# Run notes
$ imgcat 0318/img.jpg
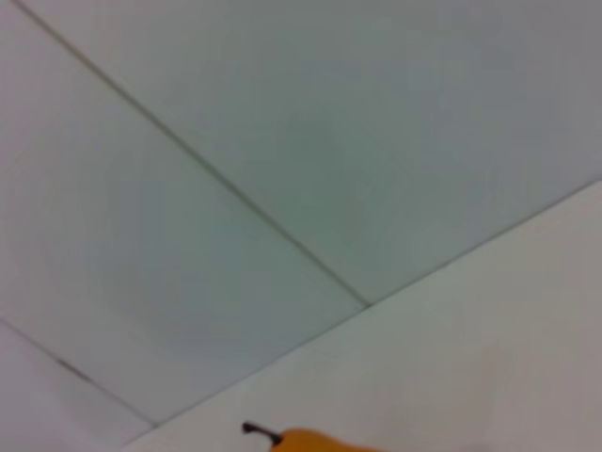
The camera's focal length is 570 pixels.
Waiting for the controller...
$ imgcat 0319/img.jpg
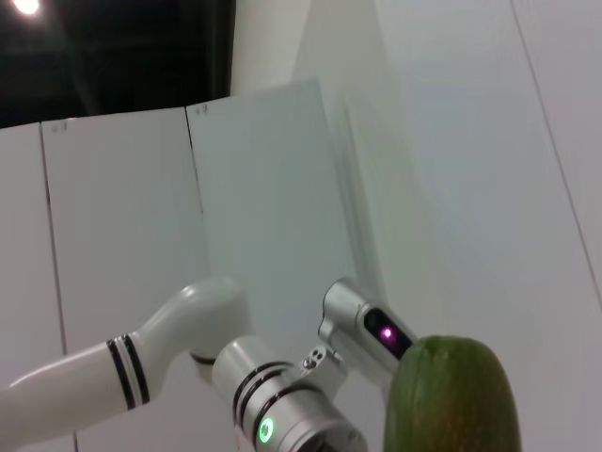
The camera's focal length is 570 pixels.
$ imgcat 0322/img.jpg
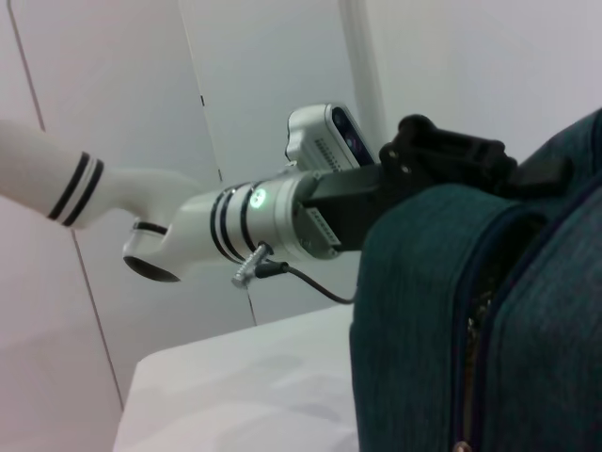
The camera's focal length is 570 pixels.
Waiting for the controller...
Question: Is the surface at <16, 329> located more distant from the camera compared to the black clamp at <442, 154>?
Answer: Yes.

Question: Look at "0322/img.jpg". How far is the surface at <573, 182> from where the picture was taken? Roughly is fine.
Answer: 255 millimetres.

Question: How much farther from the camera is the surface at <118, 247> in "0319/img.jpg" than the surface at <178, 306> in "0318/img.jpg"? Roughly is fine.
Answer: 927 millimetres.

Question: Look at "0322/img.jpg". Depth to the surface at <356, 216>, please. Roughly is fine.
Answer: 309 millimetres.

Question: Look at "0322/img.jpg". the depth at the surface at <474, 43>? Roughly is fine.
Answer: 860 millimetres.

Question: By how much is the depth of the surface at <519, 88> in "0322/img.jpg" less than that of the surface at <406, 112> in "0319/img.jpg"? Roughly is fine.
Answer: 246 millimetres.

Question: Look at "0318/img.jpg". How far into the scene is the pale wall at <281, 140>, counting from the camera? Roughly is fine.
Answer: 412 millimetres.

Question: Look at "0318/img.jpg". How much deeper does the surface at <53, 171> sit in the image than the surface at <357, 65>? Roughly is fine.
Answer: 100 millimetres.

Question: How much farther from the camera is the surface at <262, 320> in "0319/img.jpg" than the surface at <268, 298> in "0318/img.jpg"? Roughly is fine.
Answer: 917 millimetres.

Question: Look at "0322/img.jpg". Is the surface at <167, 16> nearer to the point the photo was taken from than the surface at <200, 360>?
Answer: No.

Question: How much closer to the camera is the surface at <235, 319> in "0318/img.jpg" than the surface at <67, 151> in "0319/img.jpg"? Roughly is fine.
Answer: 968 millimetres.

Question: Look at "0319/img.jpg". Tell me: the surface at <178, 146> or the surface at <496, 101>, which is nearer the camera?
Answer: The surface at <496, 101>.

